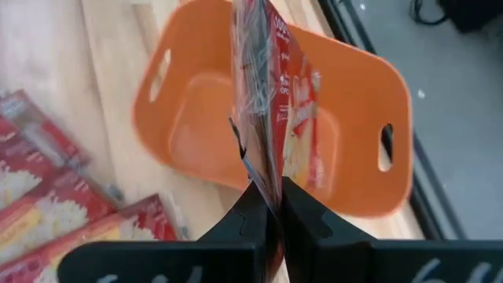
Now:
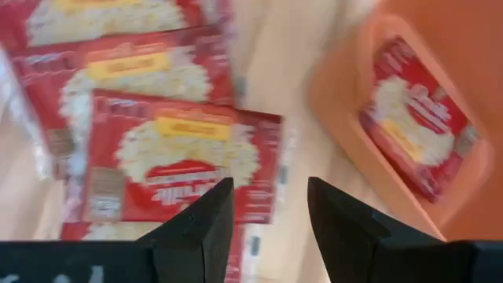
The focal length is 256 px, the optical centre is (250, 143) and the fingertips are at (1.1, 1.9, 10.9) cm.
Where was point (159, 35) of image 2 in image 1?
[21, 201]
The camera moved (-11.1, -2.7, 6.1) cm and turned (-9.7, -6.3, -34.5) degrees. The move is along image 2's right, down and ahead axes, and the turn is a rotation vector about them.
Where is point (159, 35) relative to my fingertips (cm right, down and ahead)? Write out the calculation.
Same point in image 1: (21, 201)
Lens distortion: small
Corrected for the turn = (21, 201) rotated by (9.7, 6.3, 34.5) degrees = (81, 35)
Parallax in x = 81 − 159 = -78 px
Pixels from centre = 81 − 250 = -169 px
Depth = (focal length × move right − pixels from centre × move ahead) / parallax = (256 × (-11.1) − (-169) × 6.1) / (-78) = (-2841.6 − (-1030.9)) / (-78) = -1810.7 / (-78) = 23.2 cm
Right of the camera = (x − centre x) × depth / focal length = (159 − 250) × 23.2 / 256 = -8.2 cm
Down from the camera = (y − centre y) × depth / focal length = (35 − 143) × 23.2 / 256 = -9.8 cm
Offset = (right, down, depth) − fingertips = (-8.2, -9.8, 23.2) − (1.1, 1.9, 10.9) = (-9.3, -11.7, 12.3) cm
If I closed now, would that point be between the fingertips? no
